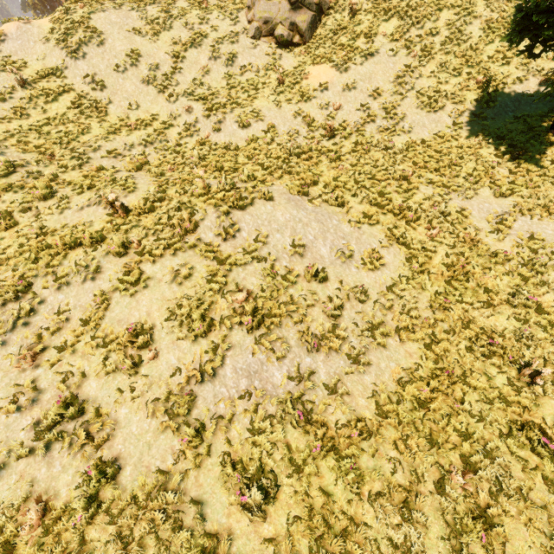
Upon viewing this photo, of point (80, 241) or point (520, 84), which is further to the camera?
point (520, 84)

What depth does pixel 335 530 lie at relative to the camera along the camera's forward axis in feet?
15.3

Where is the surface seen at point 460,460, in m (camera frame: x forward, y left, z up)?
(5.62, -3.72, -3.72)

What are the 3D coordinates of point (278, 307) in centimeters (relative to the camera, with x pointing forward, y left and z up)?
(711, -3, -79)

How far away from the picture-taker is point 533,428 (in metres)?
5.77

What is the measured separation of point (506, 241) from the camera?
9.20 metres

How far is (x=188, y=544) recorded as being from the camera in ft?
14.4

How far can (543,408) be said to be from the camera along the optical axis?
6.32 metres

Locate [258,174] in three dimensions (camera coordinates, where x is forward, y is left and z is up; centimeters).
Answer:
(1084, 73, 402)

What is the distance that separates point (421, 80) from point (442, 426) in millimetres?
15613

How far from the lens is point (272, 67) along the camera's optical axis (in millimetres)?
14656

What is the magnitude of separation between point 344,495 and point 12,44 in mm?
22995

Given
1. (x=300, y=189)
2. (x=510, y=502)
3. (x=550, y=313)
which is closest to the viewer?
(x=510, y=502)

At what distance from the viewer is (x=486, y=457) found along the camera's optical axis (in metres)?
5.64

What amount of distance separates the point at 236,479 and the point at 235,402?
1.33 meters

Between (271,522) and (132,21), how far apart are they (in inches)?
868

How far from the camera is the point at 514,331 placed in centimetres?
736

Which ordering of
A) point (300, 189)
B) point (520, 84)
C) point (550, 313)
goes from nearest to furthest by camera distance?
point (550, 313) → point (300, 189) → point (520, 84)

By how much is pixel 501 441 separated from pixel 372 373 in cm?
285

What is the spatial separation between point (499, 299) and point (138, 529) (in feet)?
32.6

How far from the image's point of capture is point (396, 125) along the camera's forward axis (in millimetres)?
13109

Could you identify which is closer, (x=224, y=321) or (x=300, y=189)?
(x=224, y=321)
